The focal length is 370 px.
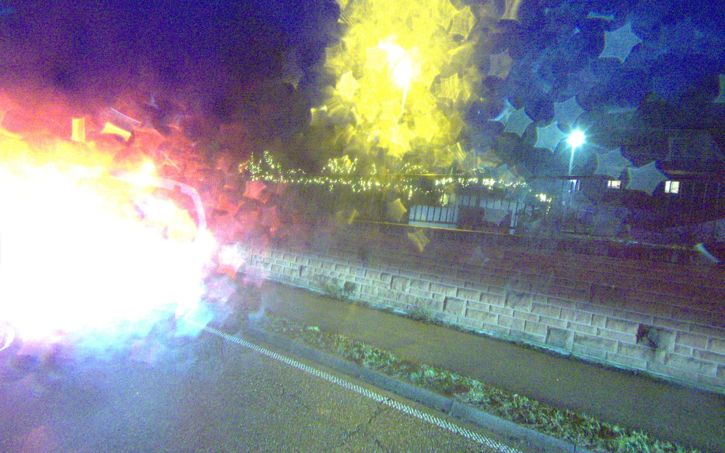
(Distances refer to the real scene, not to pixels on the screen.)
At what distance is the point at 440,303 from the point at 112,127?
5477 mm

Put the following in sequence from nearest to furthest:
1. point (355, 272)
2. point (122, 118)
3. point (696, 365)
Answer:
point (122, 118), point (696, 365), point (355, 272)

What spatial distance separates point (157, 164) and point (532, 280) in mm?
5566

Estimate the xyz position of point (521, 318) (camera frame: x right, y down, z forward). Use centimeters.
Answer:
(258, 129, 610)

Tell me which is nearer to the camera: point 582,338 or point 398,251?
point 582,338

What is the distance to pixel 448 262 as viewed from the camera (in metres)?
6.84

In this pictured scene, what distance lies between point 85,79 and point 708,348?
7.62m

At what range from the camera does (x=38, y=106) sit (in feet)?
10.1

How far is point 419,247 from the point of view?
721 cm

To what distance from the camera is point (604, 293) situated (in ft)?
18.1

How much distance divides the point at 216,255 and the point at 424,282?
12.8 ft

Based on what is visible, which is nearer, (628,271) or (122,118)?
(122,118)

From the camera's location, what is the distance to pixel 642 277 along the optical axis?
5.34 metres

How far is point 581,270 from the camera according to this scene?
18.8 feet

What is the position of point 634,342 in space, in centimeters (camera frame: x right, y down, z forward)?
(383, 144, 529)

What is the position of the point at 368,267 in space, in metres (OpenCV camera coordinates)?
(0.10, 0.62, 7.70)

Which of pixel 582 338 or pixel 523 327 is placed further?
pixel 523 327

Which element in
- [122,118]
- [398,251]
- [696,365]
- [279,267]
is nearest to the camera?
[122,118]

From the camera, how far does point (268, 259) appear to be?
925 cm

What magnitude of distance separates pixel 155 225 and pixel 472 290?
16.4ft

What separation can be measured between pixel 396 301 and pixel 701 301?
4527mm

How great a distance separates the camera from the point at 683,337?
16.5 feet

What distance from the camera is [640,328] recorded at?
5.28m
